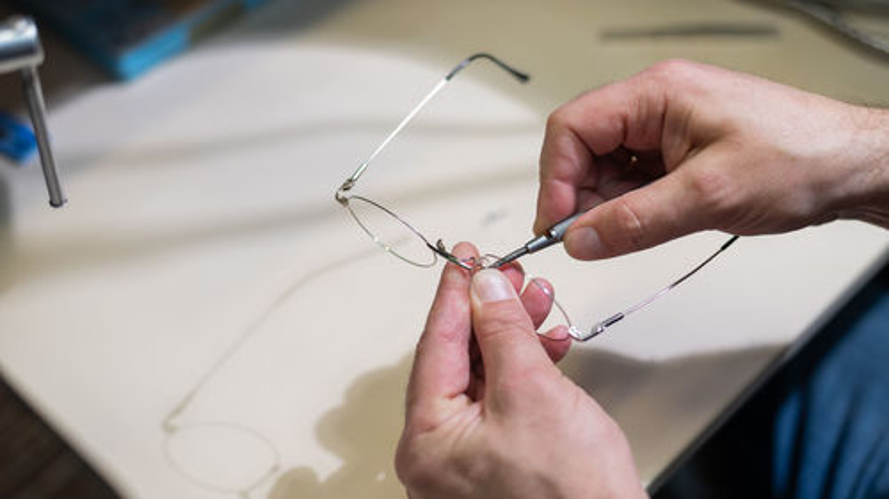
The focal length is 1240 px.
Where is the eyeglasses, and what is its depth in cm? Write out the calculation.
Location: (427, 253)
Edge pixels: (352, 174), (648, 302)
Size in pixels = √((648 − 352)² + (302 − 174)²) = 322 px
Actual size ≈ 14.5 cm
Depth = focal length × actual size / size in pixels = 1240 × 14.5 / 322 = 55.8 cm
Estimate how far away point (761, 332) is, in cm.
51.2
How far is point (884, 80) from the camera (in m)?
0.63
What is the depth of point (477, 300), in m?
0.47
